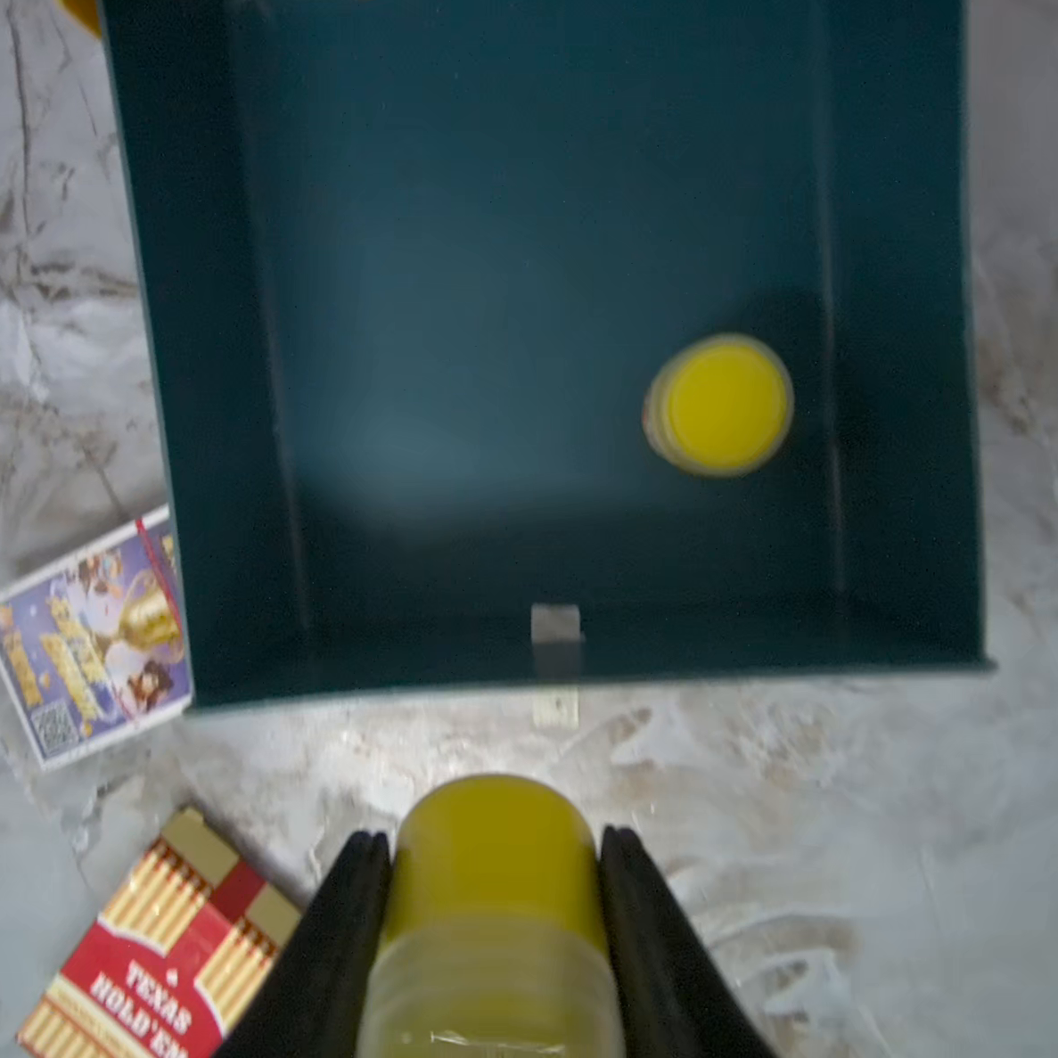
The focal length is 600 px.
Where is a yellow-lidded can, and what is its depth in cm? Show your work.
Pixel: (718, 402)
Endpoints: (675, 356), (766, 460)
Size in the image = √((766 - 675)² + (460 - 356)²) = 138 px
Real size ≈ 3.4 cm
Distance = focal length × real size / size in the image = 600 × 3.4 / 138 = 14.8 cm
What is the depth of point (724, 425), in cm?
15.4
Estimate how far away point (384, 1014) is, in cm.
7.0
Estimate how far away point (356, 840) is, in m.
0.090
